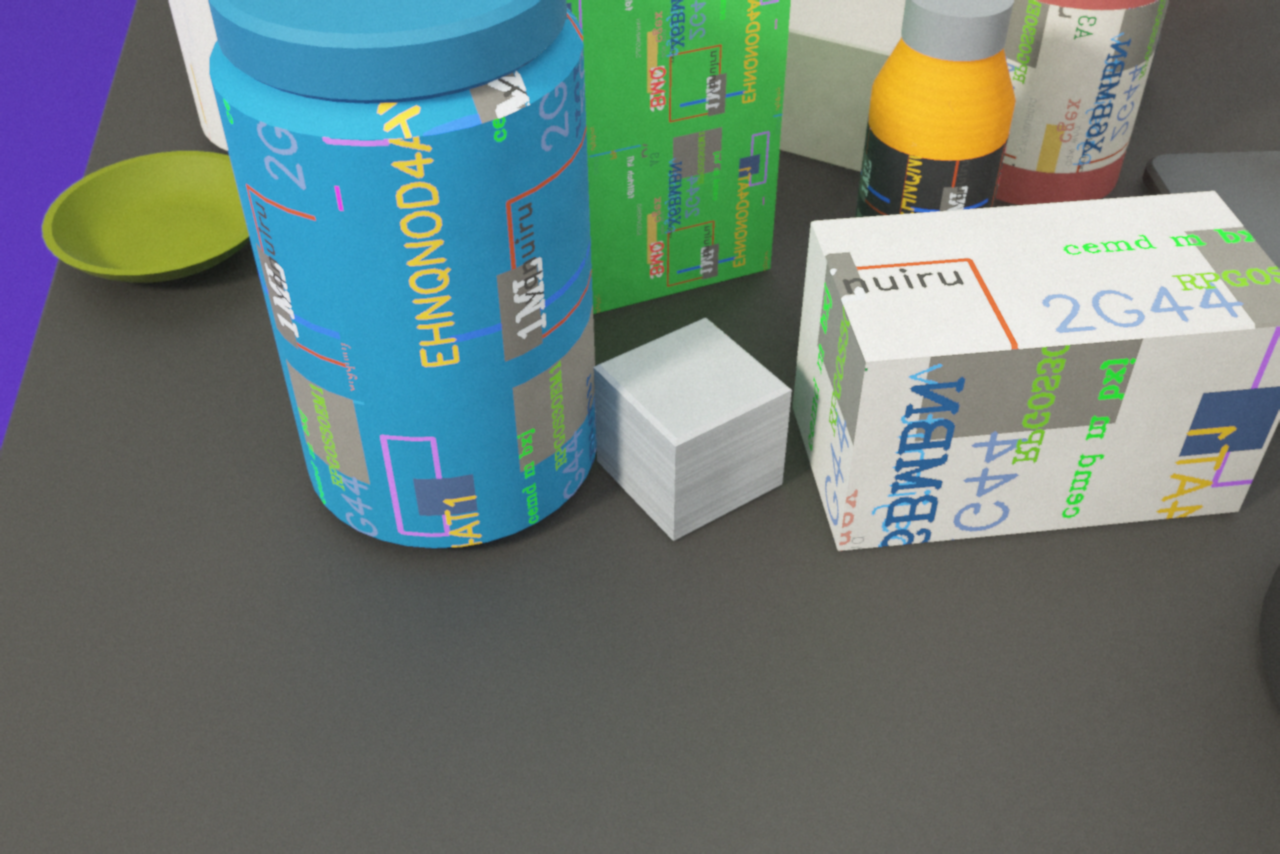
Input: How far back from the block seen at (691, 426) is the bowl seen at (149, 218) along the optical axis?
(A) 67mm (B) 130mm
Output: B
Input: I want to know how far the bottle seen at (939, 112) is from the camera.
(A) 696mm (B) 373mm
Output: B
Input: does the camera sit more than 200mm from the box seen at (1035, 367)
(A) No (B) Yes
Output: B
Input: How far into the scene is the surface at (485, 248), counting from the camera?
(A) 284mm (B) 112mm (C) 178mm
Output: A
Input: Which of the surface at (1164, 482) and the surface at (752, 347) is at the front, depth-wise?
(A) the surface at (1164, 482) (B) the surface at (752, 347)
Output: A
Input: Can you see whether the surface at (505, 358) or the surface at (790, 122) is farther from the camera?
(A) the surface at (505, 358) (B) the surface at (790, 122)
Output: B
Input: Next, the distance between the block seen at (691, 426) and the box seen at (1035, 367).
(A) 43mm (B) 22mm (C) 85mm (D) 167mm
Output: C
